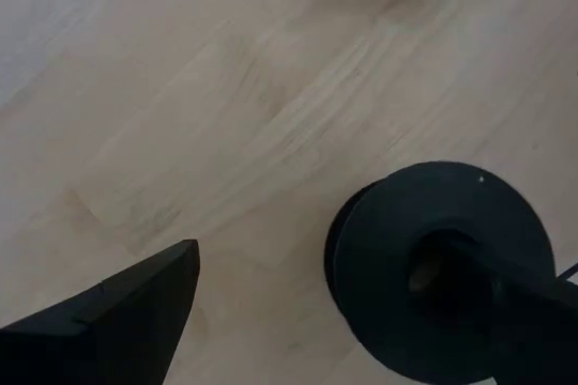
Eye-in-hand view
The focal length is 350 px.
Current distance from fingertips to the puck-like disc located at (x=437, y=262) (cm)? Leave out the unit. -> 3.6
